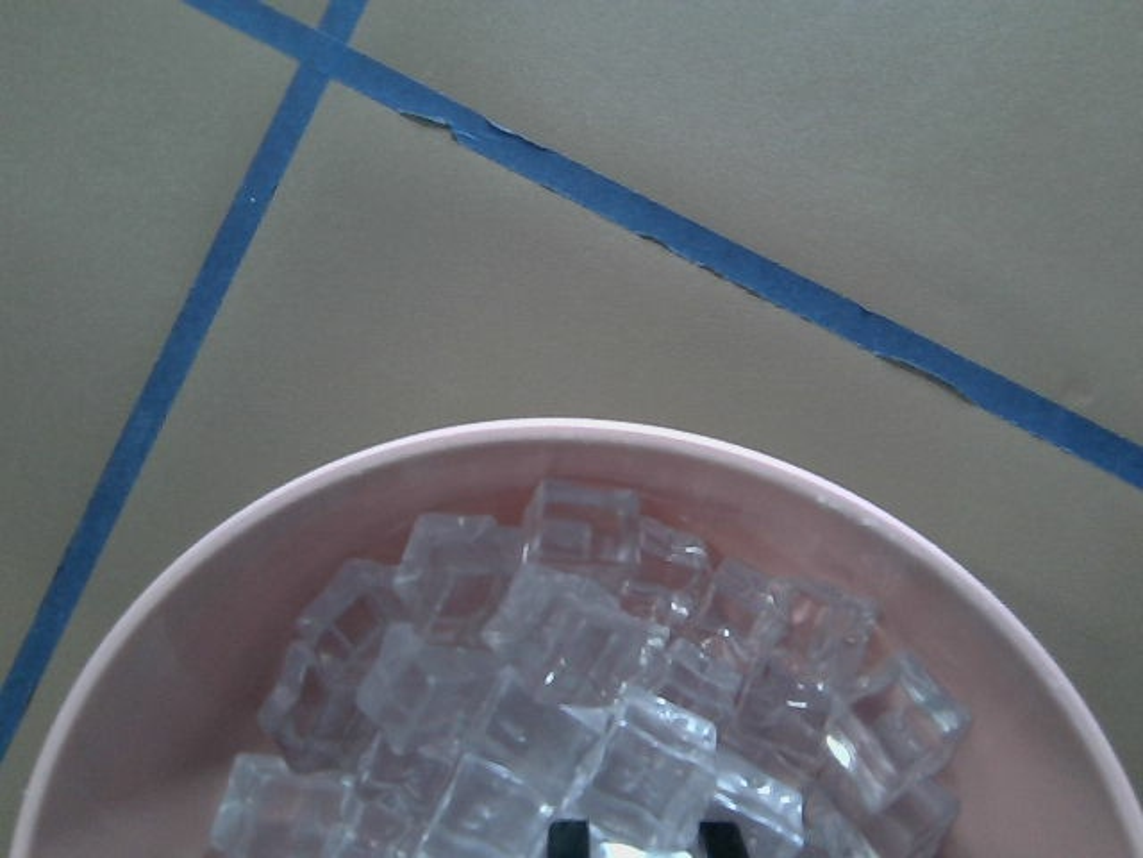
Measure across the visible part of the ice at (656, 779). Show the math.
True span ≈ 2.3 cm
Edges: (601, 753), (705, 802)
Apparent span = √((705 - 601)² + (802 - 753)²) = 115 px
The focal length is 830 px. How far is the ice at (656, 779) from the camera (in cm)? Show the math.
Depth = focal length × true span / apparent span = 830 × 2.3 / 115 = 16.6 cm
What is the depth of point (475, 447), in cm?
14.0
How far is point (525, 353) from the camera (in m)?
0.235
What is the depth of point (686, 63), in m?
0.228
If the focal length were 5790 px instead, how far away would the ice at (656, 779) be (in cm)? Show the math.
Depth = focal length × true span / apparent span = 5790 × 2.3 / 115 = 115.8 cm
